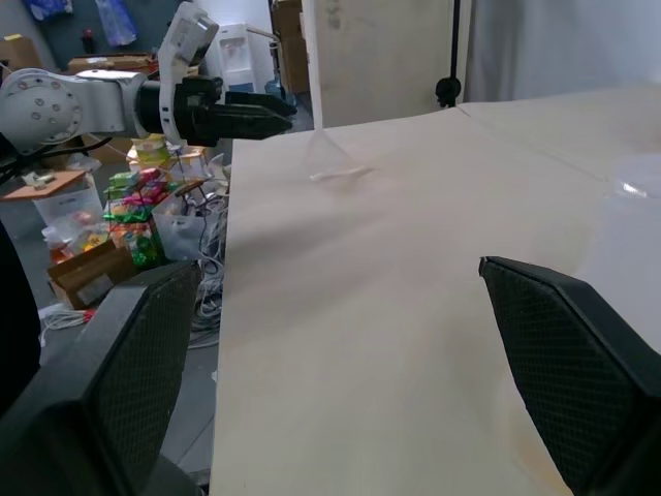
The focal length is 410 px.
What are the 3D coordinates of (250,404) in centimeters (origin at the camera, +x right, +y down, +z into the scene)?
(-4.2, 8.9, 23.3)

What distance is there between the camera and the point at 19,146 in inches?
13.29

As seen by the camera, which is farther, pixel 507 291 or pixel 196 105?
pixel 196 105

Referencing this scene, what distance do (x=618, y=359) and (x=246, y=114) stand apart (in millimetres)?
347

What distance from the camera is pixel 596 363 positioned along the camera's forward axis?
0.207ft

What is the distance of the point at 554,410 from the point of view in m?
0.073

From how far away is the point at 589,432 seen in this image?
0.065 metres

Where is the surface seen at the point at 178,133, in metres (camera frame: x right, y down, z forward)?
(-0.132, -0.104, 0.369)

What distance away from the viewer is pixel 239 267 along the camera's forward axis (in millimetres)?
368

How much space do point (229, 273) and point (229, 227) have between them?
93 mm

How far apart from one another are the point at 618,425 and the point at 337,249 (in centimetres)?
31.5

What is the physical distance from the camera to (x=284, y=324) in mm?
290

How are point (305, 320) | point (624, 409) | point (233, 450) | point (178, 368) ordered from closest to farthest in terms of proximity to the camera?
point (624, 409), point (178, 368), point (233, 450), point (305, 320)

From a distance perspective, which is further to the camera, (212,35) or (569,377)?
(212,35)

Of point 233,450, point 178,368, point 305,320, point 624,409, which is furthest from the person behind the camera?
point 305,320

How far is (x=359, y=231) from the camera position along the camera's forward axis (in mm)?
396

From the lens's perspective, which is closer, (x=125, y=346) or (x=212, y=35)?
(x=125, y=346)

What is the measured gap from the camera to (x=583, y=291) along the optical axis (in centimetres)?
7.3

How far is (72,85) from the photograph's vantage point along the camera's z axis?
0.344 m

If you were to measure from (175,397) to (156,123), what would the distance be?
1.136 ft

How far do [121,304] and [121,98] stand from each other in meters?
0.354

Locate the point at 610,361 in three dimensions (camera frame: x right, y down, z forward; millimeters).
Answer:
(43, 17, 61)
